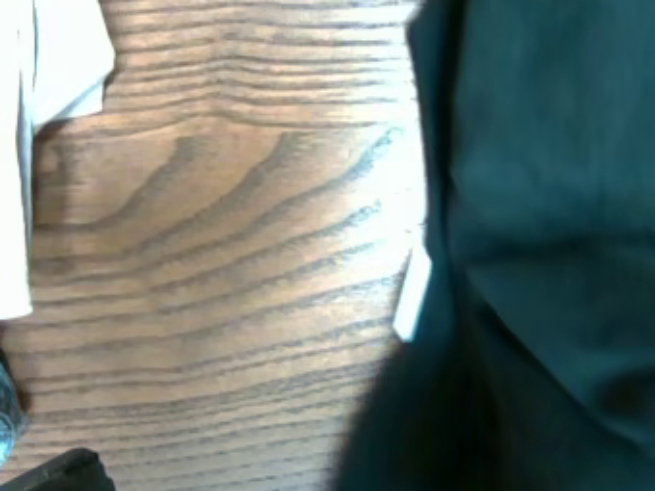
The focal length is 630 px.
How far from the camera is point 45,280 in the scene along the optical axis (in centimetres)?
20.0

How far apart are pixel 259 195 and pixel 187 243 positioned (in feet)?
0.086

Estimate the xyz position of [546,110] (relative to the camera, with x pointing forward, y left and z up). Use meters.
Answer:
(0.181, -0.065, 0.040)

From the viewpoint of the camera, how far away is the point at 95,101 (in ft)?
0.621

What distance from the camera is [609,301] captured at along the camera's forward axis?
0.185m

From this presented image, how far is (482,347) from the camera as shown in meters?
0.191

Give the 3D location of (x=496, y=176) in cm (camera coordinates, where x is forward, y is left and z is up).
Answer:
(18.2, -5.0, 2.1)

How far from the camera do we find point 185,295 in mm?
198

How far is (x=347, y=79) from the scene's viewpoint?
0.611ft

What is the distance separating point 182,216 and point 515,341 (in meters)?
0.109

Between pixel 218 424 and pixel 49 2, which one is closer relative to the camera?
pixel 49 2

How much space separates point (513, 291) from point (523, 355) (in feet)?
0.067

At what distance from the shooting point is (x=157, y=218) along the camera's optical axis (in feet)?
0.641

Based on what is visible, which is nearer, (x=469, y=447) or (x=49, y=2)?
(x=49, y=2)

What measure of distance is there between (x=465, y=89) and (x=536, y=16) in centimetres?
3.0

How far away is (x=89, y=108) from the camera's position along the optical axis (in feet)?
0.626

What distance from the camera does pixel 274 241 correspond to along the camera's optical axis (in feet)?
0.636

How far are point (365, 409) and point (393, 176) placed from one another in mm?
74

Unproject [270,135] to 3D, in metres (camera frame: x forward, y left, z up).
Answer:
(0.190, 0.016, 0.032)

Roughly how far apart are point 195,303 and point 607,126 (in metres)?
0.137
